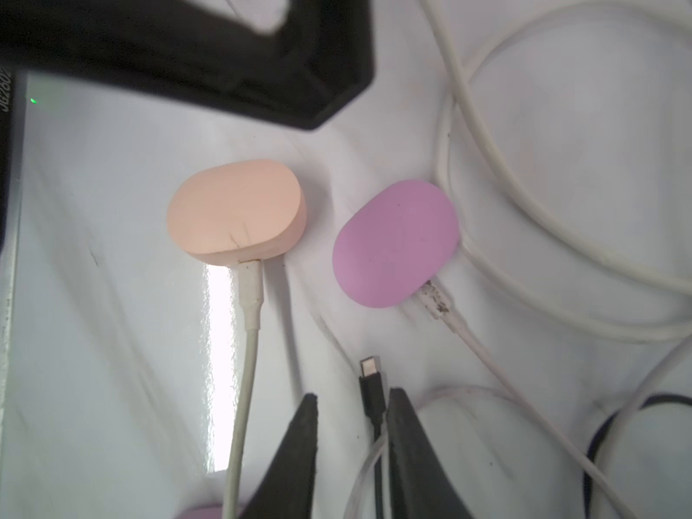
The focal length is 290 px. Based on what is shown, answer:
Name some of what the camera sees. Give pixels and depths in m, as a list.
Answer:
- pink oval earbud case (395, 242): 0.122 m
- black USB-C plug (371, 369): 0.137 m

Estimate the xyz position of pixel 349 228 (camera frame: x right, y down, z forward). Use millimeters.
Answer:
(1, -13, 124)

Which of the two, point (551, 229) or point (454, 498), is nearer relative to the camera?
point (454, 498)

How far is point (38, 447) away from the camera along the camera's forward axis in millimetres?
135

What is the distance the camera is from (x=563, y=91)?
6.07 inches

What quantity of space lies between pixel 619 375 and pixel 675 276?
0.053 m

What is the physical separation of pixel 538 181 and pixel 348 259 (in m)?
0.108

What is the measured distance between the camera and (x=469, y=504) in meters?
0.130

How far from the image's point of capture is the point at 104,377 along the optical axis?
0.454 feet

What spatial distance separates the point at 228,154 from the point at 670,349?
0.231m

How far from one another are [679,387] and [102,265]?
27.8 cm

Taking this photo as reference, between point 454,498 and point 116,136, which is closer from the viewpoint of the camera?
point 454,498

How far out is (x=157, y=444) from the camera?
13.5 cm

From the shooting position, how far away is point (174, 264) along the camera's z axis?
0.475 feet

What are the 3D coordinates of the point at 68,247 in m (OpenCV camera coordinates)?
(-0.141, -0.006, 0.146)

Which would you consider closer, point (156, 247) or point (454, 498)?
point (454, 498)

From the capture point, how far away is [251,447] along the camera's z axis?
134 mm

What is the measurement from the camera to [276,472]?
6.6 centimetres
